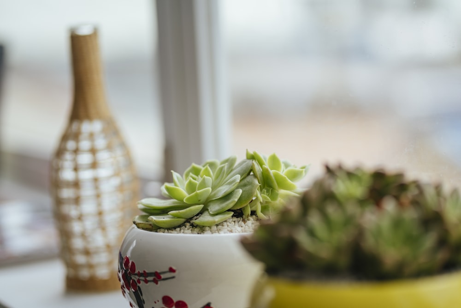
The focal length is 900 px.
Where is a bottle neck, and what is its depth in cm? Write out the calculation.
Position in the image: (87, 75)
Edges: (83, 26), (91, 119)
Size in the image = sqrt((91 - 83)^2 + (119 - 26)^2) = 93 px
Actual size ≈ 8.5 cm
Distance from the camera = focal length * actual size / size in the image = 900 * 8.5 / 93 = 82.3 cm
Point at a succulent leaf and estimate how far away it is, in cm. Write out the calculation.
Position in the image: (162, 203)
Edges: (138, 202), (189, 205)
Size in the image = sqrt((189 - 138)^2 + (205 - 202)^2) = 51 px
Actual size ≈ 3.2 cm
Distance from the camera = focal length * actual size / size in the image = 900 * 3.2 / 51 = 56.5 cm
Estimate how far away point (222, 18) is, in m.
0.981
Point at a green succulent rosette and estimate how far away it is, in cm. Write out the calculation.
Position in the image: (221, 192)
Edges: (134, 217), (306, 172)
Size in the image = sqrt((306 - 134)^2 + (217 - 172)^2) = 178 px
Actual size ≈ 11.1 cm
Distance from the camera = focal length * actual size / size in the image = 900 * 11.1 / 178 = 56.1 cm
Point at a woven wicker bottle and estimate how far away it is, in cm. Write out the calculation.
Position in the image: (91, 177)
Edges: (88, 27), (93, 289)
Size in the image = sqrt((93 - 88)^2 + (289 - 27)^2) = 262 px
Actual size ≈ 23.9 cm
Distance from the camera = focal length * actual size / size in the image = 900 * 23.9 / 262 = 82.1 cm
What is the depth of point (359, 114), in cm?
81.1
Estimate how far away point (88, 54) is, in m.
0.818
